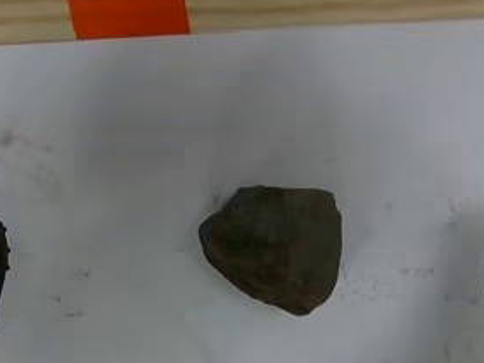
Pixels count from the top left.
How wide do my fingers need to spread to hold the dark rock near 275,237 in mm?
25 millimetres.

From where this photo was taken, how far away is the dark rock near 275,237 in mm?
117 millimetres.

